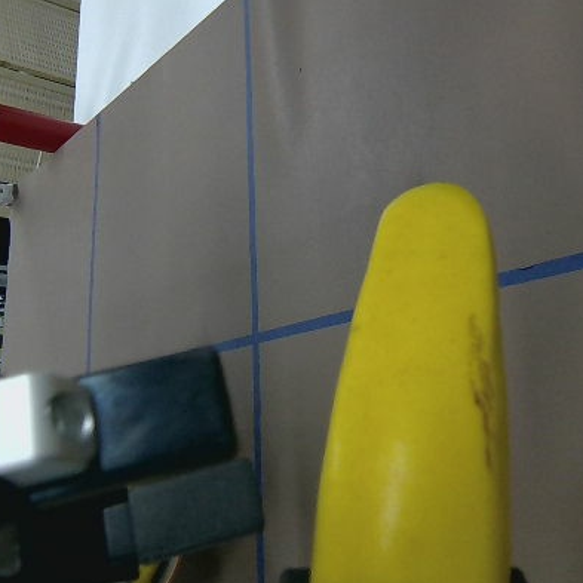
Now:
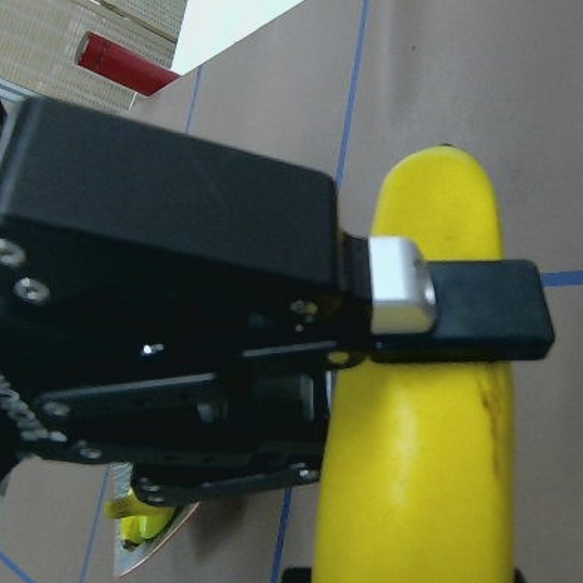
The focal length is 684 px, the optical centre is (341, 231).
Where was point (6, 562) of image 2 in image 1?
out of view
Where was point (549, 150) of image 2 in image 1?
[446, 157]
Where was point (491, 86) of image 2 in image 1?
[381, 99]
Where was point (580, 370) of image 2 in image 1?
[514, 374]
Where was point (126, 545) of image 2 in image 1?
out of view
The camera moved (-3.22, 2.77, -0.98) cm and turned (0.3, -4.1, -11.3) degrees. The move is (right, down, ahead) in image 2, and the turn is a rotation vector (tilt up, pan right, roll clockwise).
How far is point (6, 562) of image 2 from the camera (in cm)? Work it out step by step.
In image 1: out of view, so can't triangulate
Depth by eye: about 110.8 cm
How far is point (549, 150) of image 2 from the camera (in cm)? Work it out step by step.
In image 1: (446, 157)
Lens distortion: small
Corrected for the turn = (446, 157) rotated by (-0.3, 4.1, 11.3) degrees = (509, 187)
Parallax in x = 509 - 549 = -40 px
Pixels from centre = 509 - 341 = 168 px
Depth = (focal length * move right - pixels from centre * move ahead) / parallax = (684 * (-3.22) - 168 * (-0.98)) / (-40) = (-2202.48 - (-164.64)) / (-40) = -2037.84 / (-40) = 50.9 cm
